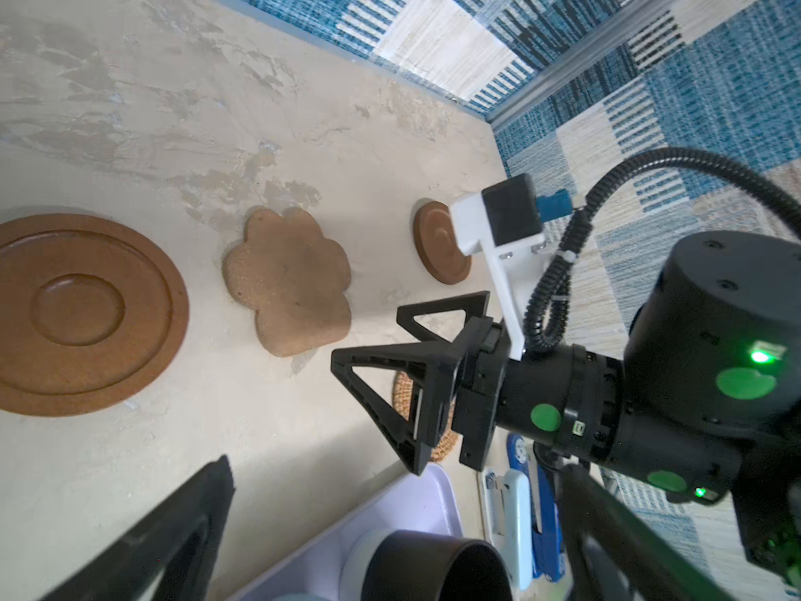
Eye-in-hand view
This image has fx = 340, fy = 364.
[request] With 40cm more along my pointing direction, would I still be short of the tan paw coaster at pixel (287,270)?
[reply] no
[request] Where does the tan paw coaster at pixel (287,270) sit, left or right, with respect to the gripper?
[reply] left
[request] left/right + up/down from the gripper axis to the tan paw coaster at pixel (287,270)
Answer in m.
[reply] 0.089 left, 0.029 down
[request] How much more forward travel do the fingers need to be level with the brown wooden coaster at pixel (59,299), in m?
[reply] 0.110
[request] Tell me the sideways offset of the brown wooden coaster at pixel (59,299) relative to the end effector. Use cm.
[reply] 18.9 left
